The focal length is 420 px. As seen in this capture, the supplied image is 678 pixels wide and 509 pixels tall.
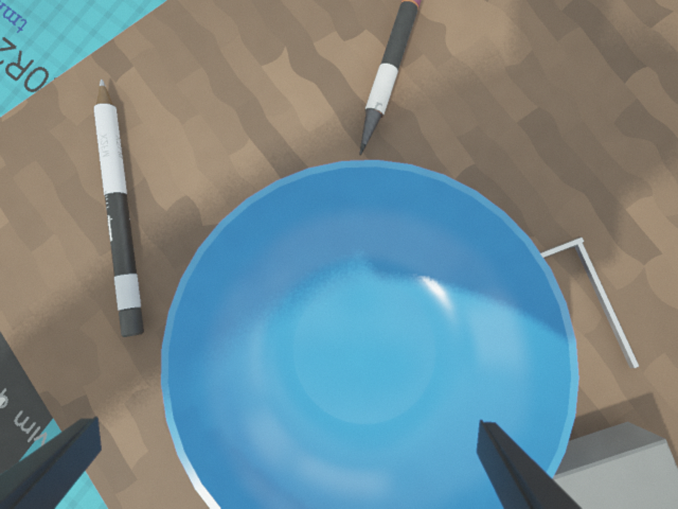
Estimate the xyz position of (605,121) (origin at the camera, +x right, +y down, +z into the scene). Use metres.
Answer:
(0.142, -0.071, 0.226)

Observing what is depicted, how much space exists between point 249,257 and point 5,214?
148 mm

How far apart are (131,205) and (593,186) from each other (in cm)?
24.8

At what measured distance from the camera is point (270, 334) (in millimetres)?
216

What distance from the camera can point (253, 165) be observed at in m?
0.23

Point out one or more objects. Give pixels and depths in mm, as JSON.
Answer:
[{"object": "hex key", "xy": [598, 291], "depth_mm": 213}, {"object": "pen", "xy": [118, 215], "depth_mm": 222}, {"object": "bowl", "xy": [364, 345], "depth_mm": 215}, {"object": "block", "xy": [620, 470], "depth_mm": 181}]

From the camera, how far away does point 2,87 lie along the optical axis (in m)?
0.25

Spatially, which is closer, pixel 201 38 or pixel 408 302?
pixel 408 302

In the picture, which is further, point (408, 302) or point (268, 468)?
point (408, 302)

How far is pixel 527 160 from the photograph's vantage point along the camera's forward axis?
225mm

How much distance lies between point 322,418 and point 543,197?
16.2 cm

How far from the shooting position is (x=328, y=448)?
20.8cm

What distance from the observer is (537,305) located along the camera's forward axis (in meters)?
0.18

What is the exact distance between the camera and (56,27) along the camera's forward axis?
249mm

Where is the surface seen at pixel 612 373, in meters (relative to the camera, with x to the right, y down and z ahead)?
(0.137, 0.060, 0.212)

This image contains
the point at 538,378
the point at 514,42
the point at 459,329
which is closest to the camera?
the point at 538,378

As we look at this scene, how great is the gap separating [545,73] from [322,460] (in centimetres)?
23.2

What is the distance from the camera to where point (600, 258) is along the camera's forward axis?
218 millimetres
